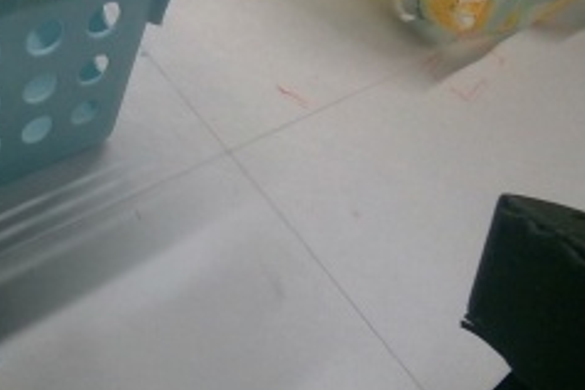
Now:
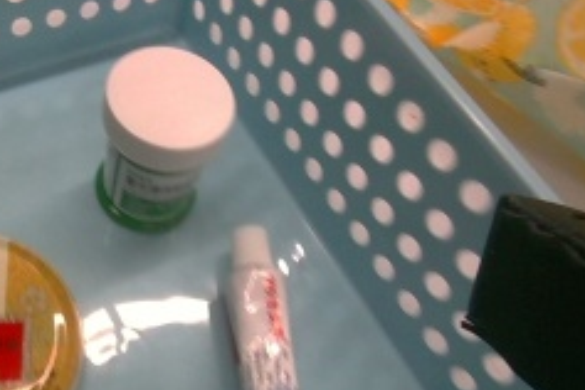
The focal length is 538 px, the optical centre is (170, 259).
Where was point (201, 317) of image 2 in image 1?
out of view
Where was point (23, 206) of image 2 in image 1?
out of view
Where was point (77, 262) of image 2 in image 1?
out of view
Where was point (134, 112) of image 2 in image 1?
out of view
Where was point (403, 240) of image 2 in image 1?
out of view
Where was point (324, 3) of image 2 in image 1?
out of view
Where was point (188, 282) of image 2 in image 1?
out of view
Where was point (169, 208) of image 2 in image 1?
out of view
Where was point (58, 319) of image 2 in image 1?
out of view
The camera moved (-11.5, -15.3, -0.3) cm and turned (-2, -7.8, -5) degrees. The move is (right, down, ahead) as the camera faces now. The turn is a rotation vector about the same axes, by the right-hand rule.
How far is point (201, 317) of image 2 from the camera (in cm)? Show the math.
Same point in image 1: out of view, so can't triangulate
Depth ≈ 19.3 cm
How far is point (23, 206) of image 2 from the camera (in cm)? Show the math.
Same point in image 1: out of view, so can't triangulate
Depth ≈ 20.2 cm
